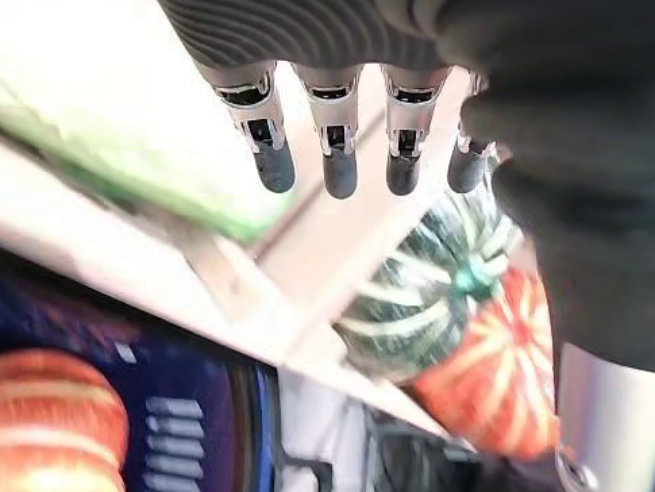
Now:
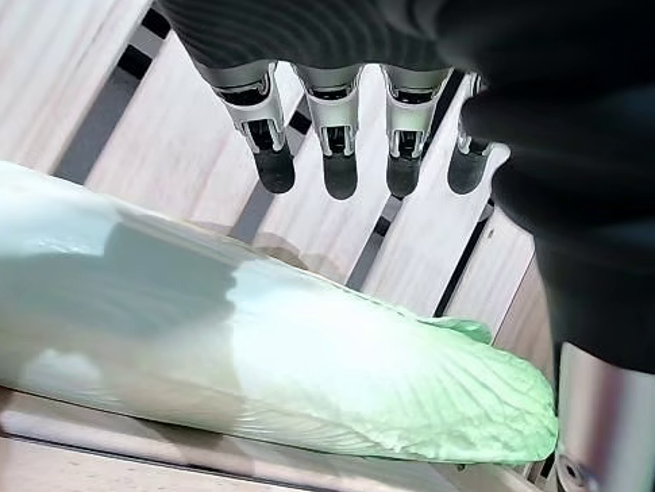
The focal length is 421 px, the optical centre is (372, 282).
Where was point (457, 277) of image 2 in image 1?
hidden
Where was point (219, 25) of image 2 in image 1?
on the gripper
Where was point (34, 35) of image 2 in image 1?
out of view
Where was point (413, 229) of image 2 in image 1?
out of view
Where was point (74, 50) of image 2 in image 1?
out of view
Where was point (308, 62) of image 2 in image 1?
on the gripper
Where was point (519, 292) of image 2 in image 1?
hidden
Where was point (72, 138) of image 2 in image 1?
out of view
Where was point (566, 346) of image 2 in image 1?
on the gripper
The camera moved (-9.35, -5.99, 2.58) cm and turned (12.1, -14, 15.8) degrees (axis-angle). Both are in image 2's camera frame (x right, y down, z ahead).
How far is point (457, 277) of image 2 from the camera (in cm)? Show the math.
Same point in image 1: hidden, so can't triangulate
Estimated depth ≈ 29.0 cm
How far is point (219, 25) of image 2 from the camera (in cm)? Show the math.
Same point in image 1: it moves with the camera, so can't triangulate
Estimated depth ≈ 7.8 cm
